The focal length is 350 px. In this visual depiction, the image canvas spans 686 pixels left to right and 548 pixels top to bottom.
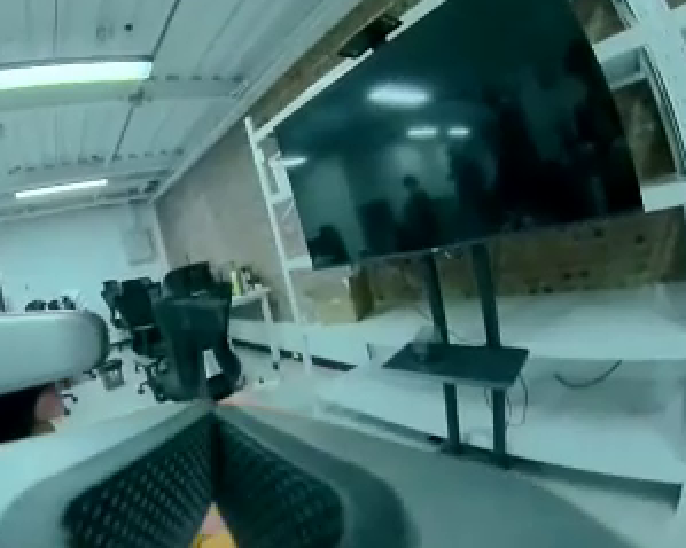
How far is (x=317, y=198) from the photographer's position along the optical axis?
58.59 inches

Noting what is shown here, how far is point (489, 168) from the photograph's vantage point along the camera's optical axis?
0.980m

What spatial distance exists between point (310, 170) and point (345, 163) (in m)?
0.200

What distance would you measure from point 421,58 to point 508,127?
1.130 feet

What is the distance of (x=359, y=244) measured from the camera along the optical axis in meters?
1.392

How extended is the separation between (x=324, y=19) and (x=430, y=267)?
1.784m

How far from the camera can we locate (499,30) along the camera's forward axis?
0.824 meters

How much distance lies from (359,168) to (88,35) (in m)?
2.019

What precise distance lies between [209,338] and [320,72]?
198.7cm

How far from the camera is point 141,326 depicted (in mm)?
2773

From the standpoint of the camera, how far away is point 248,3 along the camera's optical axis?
1928mm

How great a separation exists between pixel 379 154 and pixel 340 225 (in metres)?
0.343

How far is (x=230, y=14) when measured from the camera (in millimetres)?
1972

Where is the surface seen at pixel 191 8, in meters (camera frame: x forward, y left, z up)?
(1.739, 0.879, 1.768)

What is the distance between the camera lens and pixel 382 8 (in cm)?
183.9

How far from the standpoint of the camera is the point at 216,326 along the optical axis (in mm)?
1852

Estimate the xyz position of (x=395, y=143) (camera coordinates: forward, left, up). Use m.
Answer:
(1.159, -0.193, 0.434)

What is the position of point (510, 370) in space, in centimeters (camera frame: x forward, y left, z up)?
(107.8, -51.8, -29.2)
